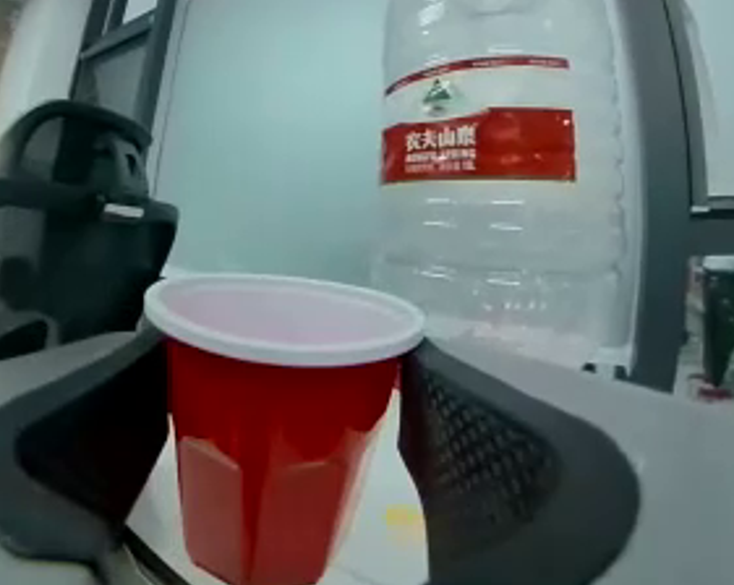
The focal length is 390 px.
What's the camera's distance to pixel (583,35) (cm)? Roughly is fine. approximately 27 cm
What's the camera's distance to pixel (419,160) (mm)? approximately 314 mm
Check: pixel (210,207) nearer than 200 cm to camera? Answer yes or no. yes
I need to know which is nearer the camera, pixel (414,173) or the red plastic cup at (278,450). the red plastic cup at (278,450)
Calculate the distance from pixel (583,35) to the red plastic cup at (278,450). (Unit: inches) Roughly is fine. approximately 14 in
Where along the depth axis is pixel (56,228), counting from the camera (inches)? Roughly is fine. approximately 18 in
